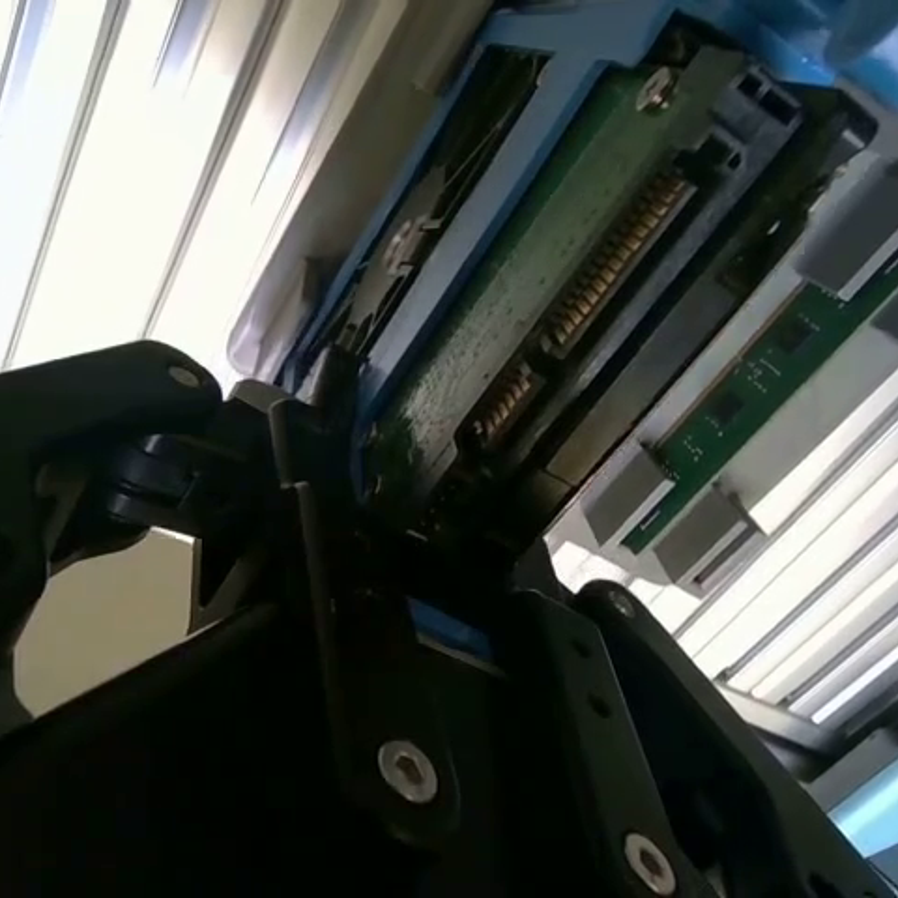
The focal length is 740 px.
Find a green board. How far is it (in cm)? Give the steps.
Location: (818, 322)
Edge pixels: (748, 348), (792, 391)
Size in the image = √((792 - 748)² + (391 - 348)²) = 62 px
Actual size ≈ 2.0 cm
Depth = focal length · actual size / size in the image = 740 · 2.0 / 62 = 23.9 cm
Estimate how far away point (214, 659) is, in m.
0.078
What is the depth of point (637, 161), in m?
0.089
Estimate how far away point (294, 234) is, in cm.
23.1
